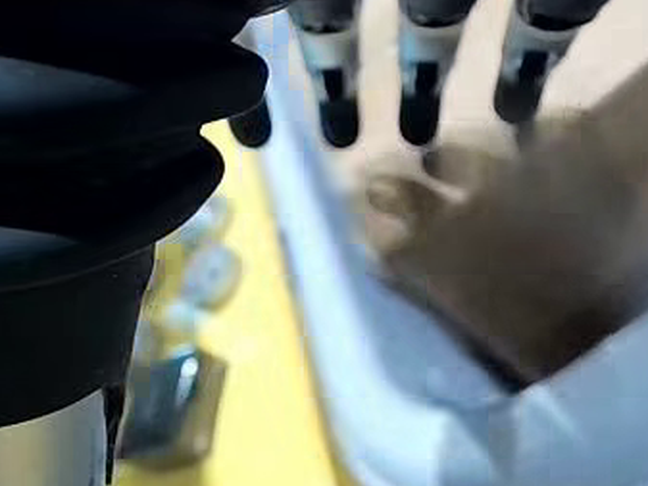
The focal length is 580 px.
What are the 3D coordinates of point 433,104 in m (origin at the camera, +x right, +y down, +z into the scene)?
(0.028, -0.035, 0.144)

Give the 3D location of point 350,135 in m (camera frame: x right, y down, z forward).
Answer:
(0.008, -0.030, 0.157)

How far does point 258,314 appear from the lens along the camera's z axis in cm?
63.2

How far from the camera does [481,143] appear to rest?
0.552 feet

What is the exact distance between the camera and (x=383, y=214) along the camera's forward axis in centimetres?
18.2

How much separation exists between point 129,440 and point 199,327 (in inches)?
5.20

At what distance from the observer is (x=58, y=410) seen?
0.073 meters

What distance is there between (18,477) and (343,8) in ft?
0.310

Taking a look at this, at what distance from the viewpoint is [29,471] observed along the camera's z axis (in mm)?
75

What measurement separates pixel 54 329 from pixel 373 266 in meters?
0.126

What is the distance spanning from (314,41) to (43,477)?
0.094m

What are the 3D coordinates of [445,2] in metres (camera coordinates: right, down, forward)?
(0.023, -0.045, 0.104)

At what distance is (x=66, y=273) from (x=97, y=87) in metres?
0.019

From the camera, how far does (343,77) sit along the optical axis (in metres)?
0.134

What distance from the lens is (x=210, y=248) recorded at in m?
0.724

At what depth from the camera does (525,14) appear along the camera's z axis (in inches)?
4.30

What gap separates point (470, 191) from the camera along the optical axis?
170 mm
